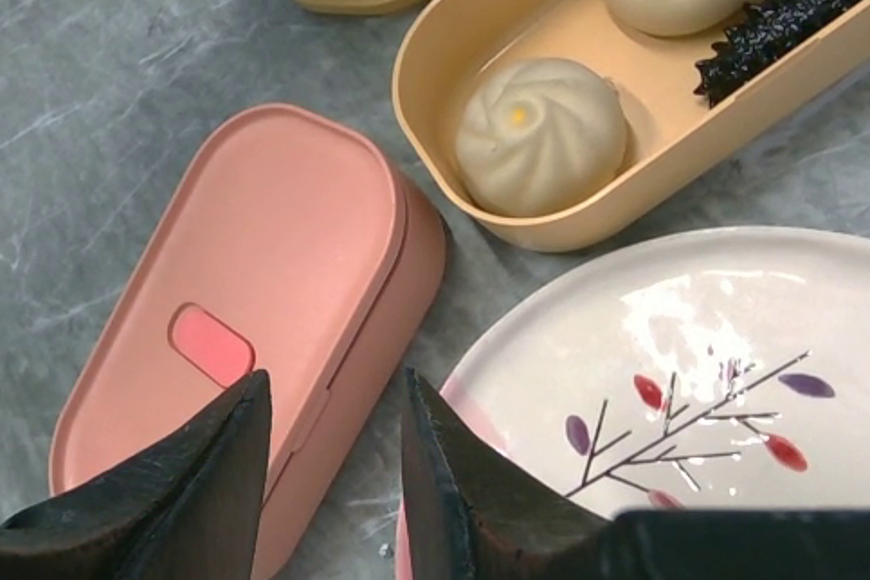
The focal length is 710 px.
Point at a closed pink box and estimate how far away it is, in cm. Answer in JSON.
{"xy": [256, 325], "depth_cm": 25.7}
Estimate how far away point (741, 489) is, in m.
0.207
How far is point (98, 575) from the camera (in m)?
0.058
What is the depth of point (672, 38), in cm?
24.8
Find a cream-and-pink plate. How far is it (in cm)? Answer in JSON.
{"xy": [705, 361], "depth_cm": 21.9}
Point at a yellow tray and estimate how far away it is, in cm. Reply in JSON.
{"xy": [672, 157], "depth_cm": 20.7}
